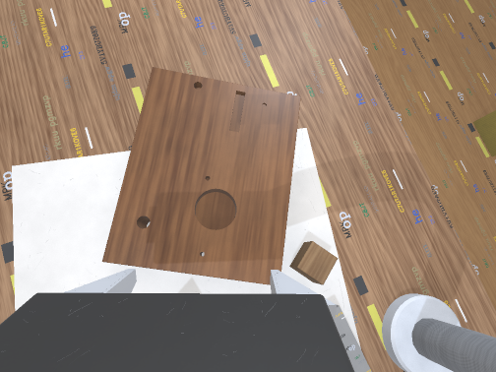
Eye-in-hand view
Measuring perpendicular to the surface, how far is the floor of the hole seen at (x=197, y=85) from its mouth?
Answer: 12 mm
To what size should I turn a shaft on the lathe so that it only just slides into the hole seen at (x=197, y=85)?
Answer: 10 mm
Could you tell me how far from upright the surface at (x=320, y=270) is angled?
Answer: 90 degrees
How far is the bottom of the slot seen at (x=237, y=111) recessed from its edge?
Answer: 8 mm
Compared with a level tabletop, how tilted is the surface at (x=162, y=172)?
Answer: 0 degrees
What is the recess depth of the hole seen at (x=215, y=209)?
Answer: 16 mm
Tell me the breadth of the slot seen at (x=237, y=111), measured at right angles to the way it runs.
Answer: 11 mm
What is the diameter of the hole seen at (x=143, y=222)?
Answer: 13 mm
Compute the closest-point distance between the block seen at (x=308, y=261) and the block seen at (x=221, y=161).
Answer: 19 mm
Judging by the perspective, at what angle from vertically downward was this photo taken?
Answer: 15 degrees
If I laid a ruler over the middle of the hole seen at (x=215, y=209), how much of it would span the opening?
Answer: 44 mm
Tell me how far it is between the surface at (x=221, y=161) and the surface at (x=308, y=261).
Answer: 144 mm
